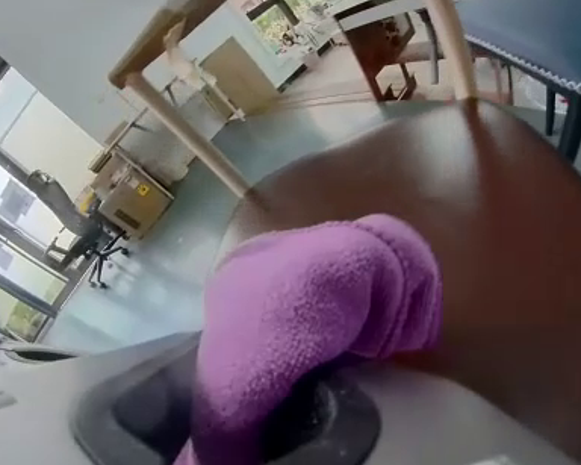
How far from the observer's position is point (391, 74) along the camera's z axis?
131.9 centimetres

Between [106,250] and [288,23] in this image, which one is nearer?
[106,250]

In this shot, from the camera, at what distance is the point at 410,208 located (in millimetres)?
183

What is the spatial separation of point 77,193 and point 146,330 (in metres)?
2.206

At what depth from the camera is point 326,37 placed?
279.9 cm

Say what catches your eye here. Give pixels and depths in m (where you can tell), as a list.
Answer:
- cloth [316,309]: 0.063 m
- seat [527,247]

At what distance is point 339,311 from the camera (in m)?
0.065

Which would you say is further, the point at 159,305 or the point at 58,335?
the point at 58,335

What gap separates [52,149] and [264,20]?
10.629 feet

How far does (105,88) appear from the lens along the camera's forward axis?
159.2 cm

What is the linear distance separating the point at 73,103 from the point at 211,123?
4.986ft

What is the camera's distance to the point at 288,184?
0.973ft

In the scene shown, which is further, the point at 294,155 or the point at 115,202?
the point at 115,202

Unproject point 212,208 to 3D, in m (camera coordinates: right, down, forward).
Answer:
(-0.478, -0.152, 1.355)

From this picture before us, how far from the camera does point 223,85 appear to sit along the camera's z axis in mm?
2262

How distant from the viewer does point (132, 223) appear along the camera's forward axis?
1660mm

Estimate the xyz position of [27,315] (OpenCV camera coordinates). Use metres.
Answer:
(-3.758, 1.331, 1.884)

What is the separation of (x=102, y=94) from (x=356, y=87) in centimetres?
239.2
